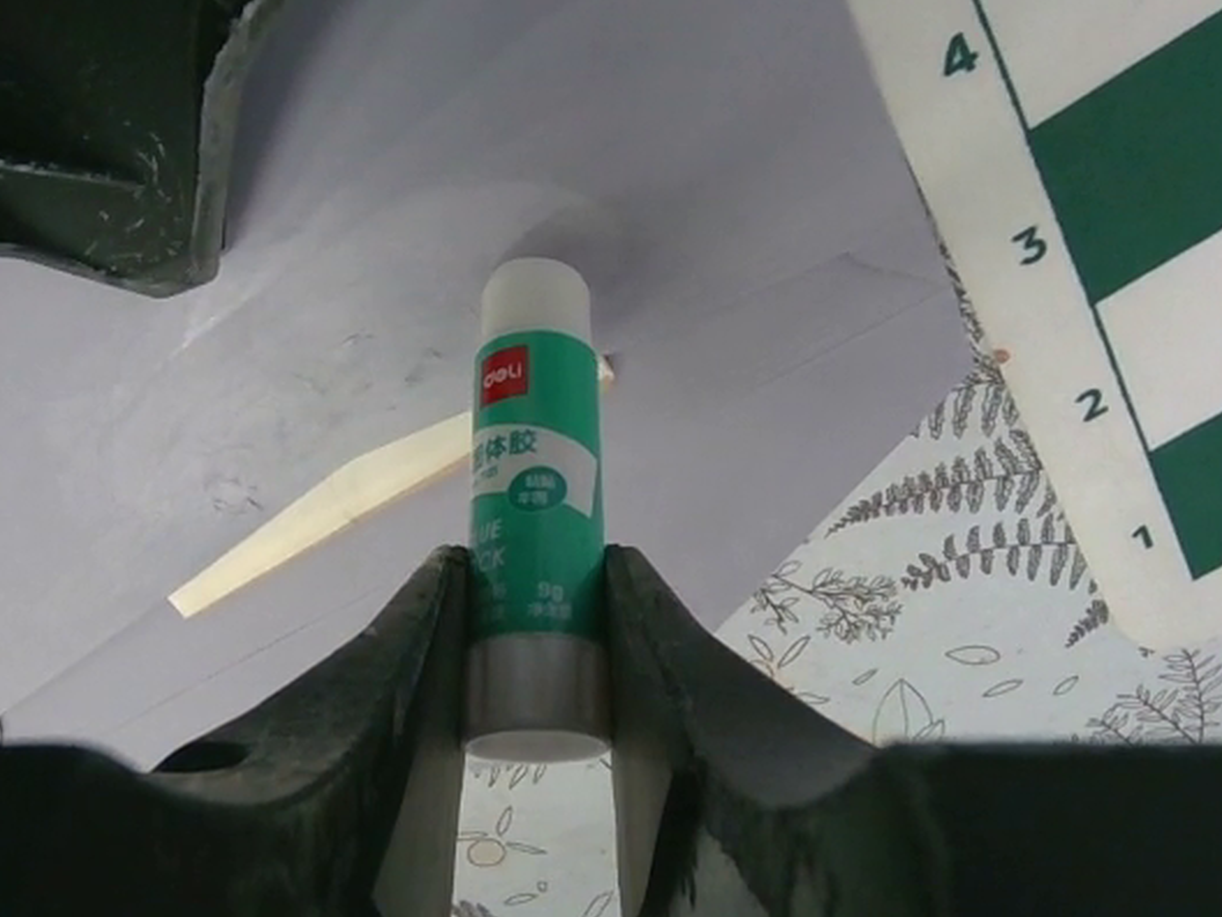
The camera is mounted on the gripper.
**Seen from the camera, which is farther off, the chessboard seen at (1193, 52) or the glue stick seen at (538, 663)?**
chessboard

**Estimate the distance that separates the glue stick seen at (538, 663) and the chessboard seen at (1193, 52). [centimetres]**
14.5

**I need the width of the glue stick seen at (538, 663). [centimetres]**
1.8

